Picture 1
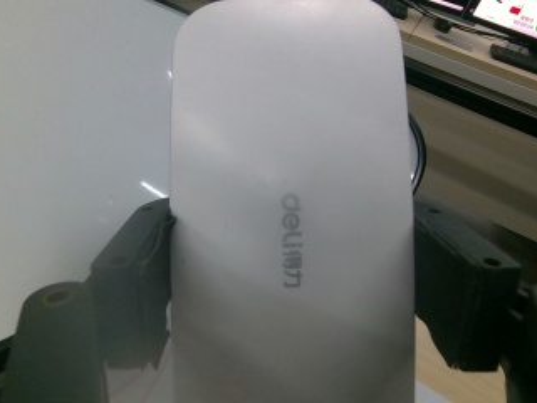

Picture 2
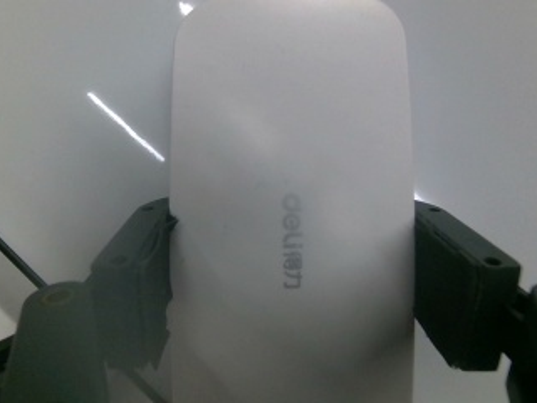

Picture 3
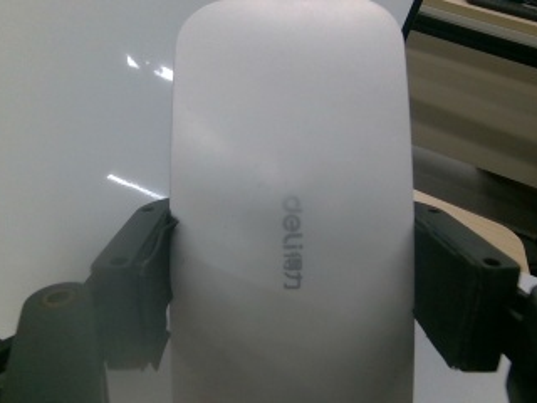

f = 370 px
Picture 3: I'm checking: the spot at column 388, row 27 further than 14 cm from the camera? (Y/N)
N.

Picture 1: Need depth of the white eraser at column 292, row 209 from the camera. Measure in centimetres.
8.7 cm.

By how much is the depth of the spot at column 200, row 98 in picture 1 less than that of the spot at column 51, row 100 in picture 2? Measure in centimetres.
3.2 cm.

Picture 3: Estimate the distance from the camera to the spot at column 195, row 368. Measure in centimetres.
8.9 cm.

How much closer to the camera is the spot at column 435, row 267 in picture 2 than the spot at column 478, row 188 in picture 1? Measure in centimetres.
129.6 cm.

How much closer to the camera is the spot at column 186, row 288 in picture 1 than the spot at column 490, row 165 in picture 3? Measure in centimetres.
135.0 cm.

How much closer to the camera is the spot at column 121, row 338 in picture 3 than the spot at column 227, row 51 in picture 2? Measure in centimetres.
2.0 cm.

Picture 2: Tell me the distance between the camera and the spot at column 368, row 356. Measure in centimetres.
8.7 cm.

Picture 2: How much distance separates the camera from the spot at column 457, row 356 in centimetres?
7.5 cm.

